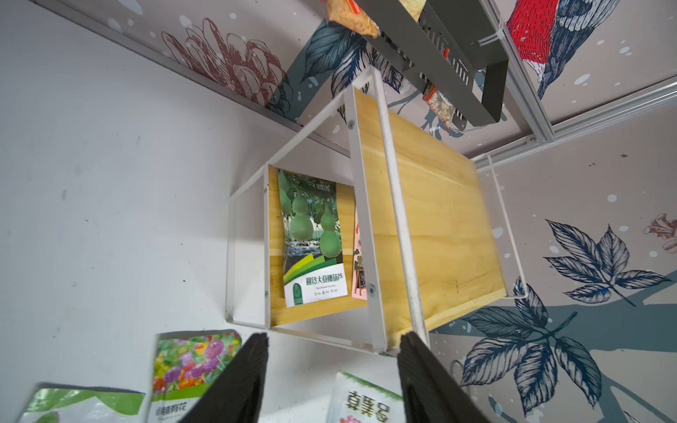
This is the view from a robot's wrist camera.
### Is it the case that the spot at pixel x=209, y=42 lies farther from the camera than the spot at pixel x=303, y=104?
no

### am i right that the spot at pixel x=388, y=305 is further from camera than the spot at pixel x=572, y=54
no

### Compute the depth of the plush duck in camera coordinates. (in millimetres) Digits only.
no plush duck in this image

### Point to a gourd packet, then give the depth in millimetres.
x=311, y=238, 351 millimeters

